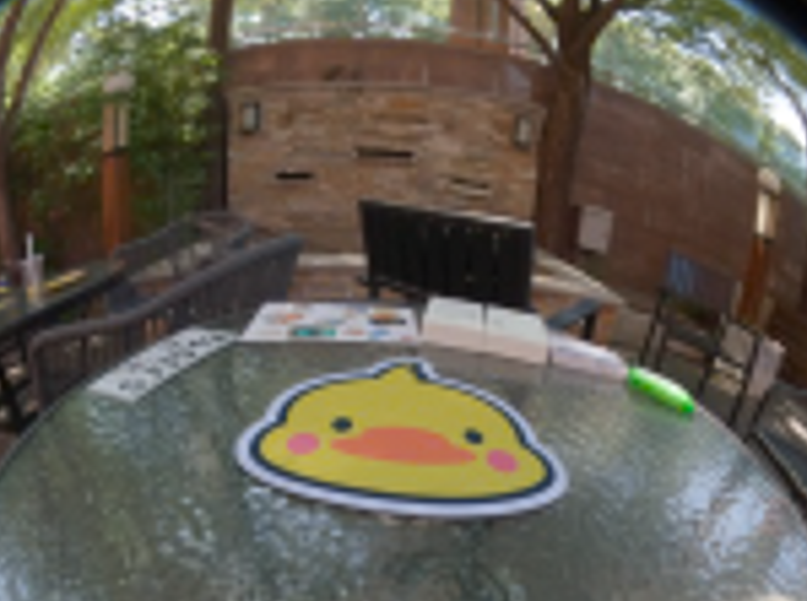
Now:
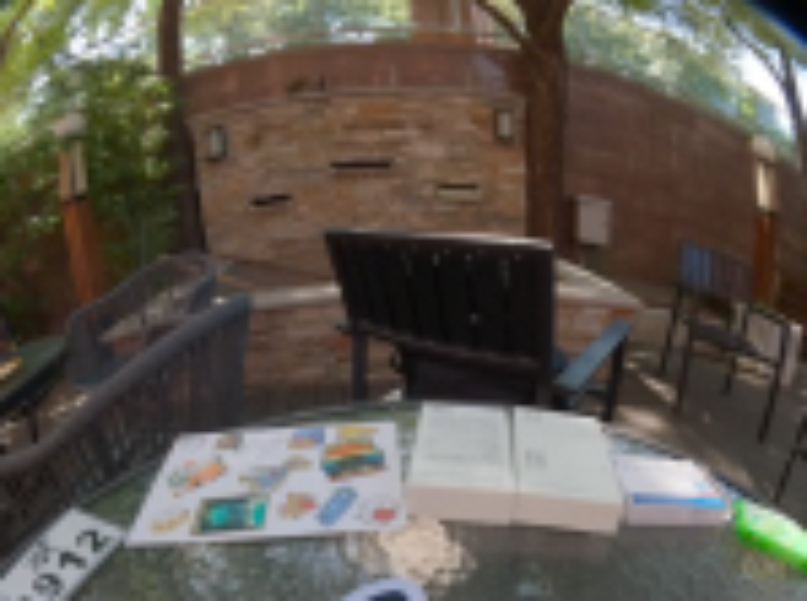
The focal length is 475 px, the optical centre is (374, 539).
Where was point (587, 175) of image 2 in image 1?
[595, 187]
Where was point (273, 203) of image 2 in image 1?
[296, 178]
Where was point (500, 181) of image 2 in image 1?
[511, 182]
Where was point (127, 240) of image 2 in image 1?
[156, 197]
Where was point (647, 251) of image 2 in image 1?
[643, 263]
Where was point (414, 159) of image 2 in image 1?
[433, 154]
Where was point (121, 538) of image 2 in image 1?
[234, 338]
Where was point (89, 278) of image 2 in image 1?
[117, 228]
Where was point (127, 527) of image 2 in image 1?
[239, 333]
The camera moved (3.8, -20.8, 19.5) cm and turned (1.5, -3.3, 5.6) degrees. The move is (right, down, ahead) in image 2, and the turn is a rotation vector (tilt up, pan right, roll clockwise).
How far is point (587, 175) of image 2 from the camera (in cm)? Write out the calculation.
In image 1: (595, 187)
Lens distortion: too large to triangulate
Depth ≈ 284.7 cm
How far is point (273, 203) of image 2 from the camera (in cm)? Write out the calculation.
In image 1: (296, 178)
Lens distortion: too large to triangulate
Depth ≈ 293.9 cm
